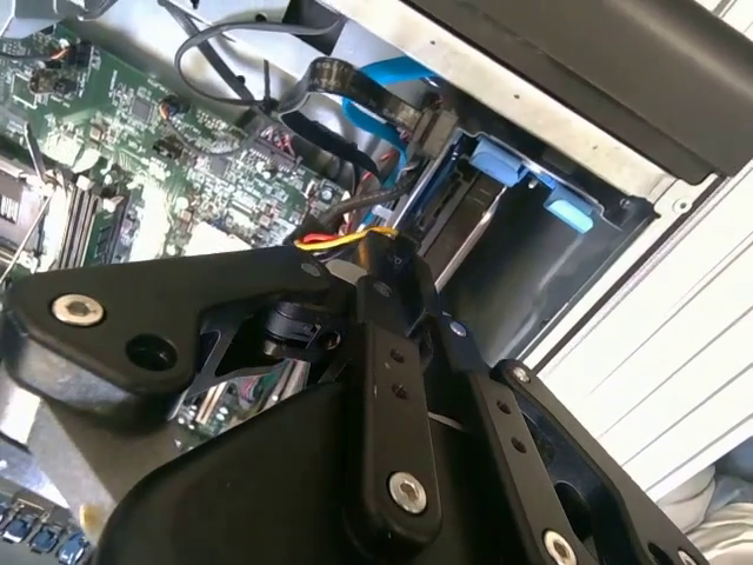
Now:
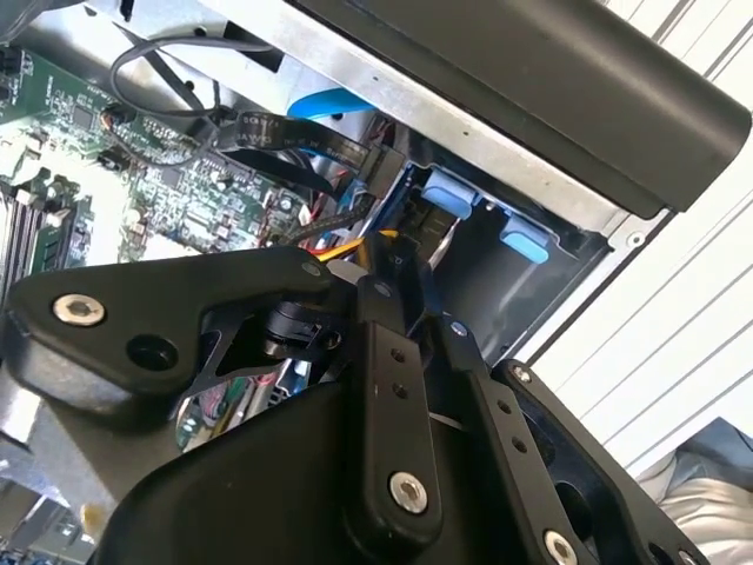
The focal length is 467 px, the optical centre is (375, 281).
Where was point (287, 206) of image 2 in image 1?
[328, 196]
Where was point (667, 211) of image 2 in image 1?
[715, 176]
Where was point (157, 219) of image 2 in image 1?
[203, 207]
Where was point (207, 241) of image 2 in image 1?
[249, 230]
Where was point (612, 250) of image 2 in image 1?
[658, 216]
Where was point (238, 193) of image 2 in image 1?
[281, 183]
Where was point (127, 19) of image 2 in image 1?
[195, 6]
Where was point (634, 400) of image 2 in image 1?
[672, 407]
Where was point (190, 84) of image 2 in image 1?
[241, 78]
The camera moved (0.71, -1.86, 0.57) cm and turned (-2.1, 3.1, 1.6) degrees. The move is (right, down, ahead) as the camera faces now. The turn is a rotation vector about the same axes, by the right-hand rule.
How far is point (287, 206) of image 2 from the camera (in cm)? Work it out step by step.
Match in image 1: (328, 196)
Lens distortion: small
With the camera's turn undone = (328, 196) rotated by (2.1, -3.1, -1.6) degrees = (299, 179)
Disparity in y = 179 - 206 = -27 px
Pixels from centre = 179 - 281 = -102 px
Depth = (focal length · move down - pixels from centre · move ahead) / disparity = (467 · (-1.86) - (-102) · 0.57) / (-27) = (-868.62 - (-58.14)) / (-27) = -810.48 / (-27) = 30.0 cm
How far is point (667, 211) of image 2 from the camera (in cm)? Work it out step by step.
Match in image 1: (715, 176)
Lens distortion: small
With the camera's turn undone = (715, 176) rotated by (2.1, -3.1, -1.6) degrees = (677, 153)
Disparity in y = 153 - 211 = -58 px
Pixels from centre = 153 - 281 = -128 px
Depth = (focal length · move down - pixels from centre · move ahead) / disparity = (467 · (-1.86) - (-128) · 0.57) / (-58) = (-868.62 - (-72.96)) / (-58) = -795.66 / (-58) = 13.7 cm
